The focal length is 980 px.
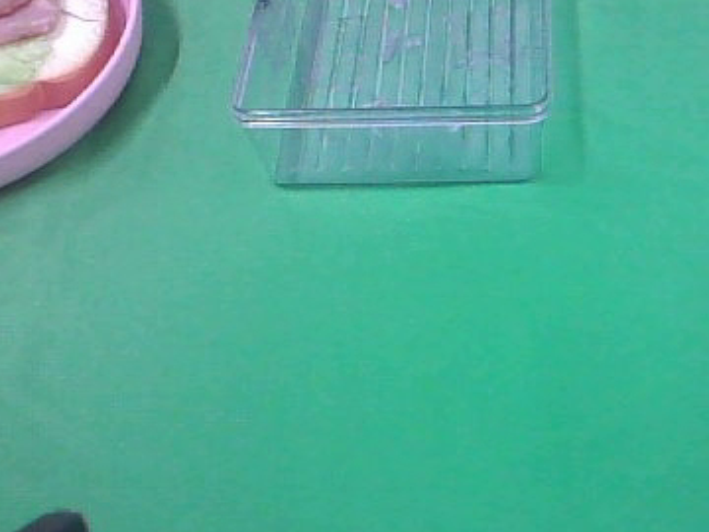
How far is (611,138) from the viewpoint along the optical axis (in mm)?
440

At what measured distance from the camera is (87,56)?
48.7cm

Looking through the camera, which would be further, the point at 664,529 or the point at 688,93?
the point at 688,93

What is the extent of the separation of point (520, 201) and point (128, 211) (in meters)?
0.174

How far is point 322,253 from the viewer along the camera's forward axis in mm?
424

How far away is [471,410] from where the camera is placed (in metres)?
0.368

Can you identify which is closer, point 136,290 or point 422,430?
point 422,430

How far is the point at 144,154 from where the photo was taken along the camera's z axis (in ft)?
1.556

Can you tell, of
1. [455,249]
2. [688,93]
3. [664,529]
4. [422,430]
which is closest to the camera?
[664,529]

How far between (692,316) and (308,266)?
16.0 centimetres

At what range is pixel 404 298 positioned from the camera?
404 mm

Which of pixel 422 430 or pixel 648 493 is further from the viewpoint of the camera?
pixel 422 430

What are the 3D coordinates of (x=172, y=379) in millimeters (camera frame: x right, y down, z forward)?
(-71, 45, 396)

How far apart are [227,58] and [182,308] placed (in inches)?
5.97

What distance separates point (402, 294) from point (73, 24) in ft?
0.726

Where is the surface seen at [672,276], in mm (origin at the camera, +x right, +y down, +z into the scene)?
(129, 4, 390)

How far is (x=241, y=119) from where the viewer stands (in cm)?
41.5

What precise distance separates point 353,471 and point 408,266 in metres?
0.095

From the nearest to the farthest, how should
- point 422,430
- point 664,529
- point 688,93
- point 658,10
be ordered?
1. point 664,529
2. point 422,430
3. point 688,93
4. point 658,10

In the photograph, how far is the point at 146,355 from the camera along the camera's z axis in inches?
15.95

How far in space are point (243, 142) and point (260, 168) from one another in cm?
1.9

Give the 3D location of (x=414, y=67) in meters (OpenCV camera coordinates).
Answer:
(0.030, -0.096, 0.483)

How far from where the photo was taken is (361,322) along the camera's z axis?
1.311 ft
